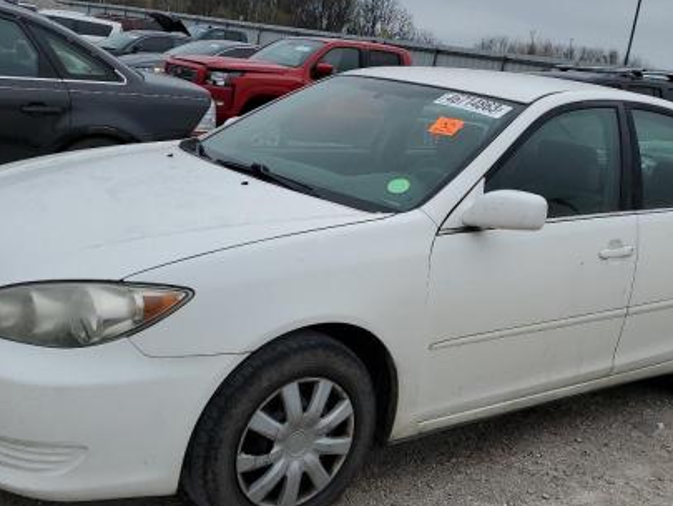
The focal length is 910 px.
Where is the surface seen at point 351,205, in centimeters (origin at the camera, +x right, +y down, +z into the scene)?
(5, -17, 325)

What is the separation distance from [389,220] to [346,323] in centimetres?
41

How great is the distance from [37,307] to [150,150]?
5.08 feet

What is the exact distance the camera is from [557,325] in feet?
11.9

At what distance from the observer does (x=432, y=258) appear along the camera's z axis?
10.4 feet

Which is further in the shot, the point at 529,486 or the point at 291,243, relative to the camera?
the point at 529,486

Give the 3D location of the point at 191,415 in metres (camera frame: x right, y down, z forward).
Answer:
(-0.43, 0.48, 2.70)

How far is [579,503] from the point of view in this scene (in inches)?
141

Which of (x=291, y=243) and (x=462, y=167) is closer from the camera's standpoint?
(x=291, y=243)

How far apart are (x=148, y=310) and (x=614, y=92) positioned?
2.53 m

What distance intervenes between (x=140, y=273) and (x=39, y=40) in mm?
4280

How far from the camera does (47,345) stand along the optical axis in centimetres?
262

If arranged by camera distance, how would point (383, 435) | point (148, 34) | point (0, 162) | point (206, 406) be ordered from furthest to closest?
point (148, 34) > point (0, 162) > point (383, 435) > point (206, 406)

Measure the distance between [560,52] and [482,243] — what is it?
5962 centimetres

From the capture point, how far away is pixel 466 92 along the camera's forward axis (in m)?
3.91

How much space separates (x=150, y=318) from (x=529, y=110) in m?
1.84

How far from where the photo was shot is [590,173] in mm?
3860

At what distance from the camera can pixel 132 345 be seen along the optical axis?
2.62 meters

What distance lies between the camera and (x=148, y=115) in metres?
6.73

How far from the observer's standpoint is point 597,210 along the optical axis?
380cm

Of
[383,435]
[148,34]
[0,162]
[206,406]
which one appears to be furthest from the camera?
[148,34]

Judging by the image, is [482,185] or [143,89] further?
[143,89]

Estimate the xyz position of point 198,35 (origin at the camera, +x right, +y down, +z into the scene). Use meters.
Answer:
(-4.14, -6.51, 27.76)
